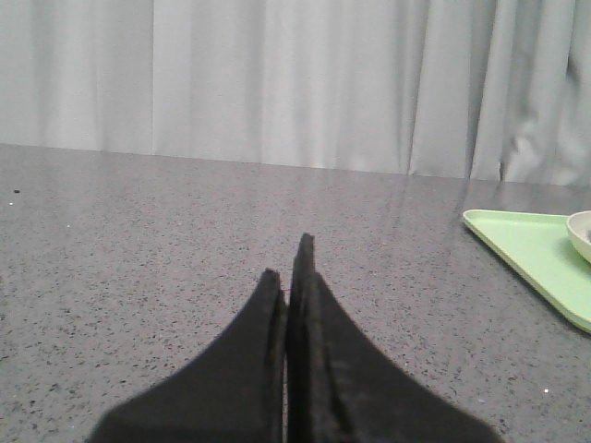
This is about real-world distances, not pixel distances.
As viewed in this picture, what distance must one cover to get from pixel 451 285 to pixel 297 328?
32.0cm

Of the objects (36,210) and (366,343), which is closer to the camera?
(366,343)

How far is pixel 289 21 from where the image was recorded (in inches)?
27.94

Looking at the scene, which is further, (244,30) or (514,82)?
(514,82)

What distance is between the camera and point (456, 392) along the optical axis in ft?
0.85

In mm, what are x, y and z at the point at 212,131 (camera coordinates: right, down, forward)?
(-139, -116, 756)

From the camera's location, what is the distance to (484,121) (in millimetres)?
769

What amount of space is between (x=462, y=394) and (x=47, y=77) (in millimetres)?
740

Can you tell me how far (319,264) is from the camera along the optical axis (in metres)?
0.40

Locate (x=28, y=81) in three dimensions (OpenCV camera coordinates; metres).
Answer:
(-0.426, -0.190, 0.726)

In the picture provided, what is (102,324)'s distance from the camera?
0.29m

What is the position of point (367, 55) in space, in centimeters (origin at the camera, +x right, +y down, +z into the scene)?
(11.5, -23.3, 73.0)

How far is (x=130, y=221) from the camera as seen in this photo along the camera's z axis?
469mm

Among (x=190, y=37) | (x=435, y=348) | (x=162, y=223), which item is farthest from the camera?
(x=190, y=37)

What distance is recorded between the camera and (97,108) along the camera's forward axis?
739 millimetres

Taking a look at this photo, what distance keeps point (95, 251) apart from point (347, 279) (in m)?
0.22

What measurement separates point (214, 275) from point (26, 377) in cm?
15.2

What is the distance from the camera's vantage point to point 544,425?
240mm

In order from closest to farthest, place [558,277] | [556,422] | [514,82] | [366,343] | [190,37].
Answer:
[366,343] → [556,422] → [558,277] → [190,37] → [514,82]

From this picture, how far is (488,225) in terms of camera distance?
541 millimetres

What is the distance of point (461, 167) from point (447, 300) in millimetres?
481

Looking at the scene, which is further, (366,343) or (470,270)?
(470,270)

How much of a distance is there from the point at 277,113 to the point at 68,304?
50.4cm
